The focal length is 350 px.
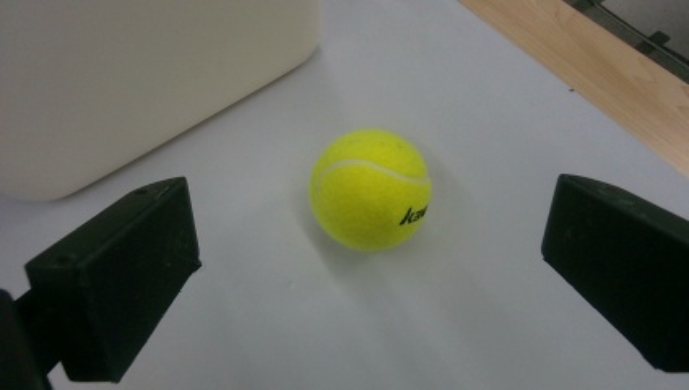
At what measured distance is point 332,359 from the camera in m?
0.193

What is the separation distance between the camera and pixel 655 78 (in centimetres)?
29.4

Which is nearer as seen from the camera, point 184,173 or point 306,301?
point 306,301

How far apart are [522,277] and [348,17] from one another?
0.247 metres

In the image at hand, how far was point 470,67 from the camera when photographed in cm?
27.8

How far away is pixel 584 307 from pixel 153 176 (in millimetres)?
284

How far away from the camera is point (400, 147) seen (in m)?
0.179

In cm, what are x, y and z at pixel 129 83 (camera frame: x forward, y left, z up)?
(19.4, 11.8, 6.1)

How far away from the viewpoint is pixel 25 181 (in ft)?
0.668

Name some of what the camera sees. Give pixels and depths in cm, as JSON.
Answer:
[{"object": "ball", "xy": [371, 189], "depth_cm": 16.9}]

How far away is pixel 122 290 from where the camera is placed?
0.063 m

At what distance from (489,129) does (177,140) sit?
8.87 inches

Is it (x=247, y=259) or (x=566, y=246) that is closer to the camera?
(x=566, y=246)

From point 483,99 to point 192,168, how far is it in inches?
8.55

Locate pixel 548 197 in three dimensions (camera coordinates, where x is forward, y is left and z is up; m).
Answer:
(0.230, -0.134, -0.002)

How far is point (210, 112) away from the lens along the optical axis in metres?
0.249

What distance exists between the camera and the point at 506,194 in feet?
0.760

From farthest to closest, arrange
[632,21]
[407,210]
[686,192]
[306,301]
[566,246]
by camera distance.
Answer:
[632,21]
[686,192]
[306,301]
[407,210]
[566,246]
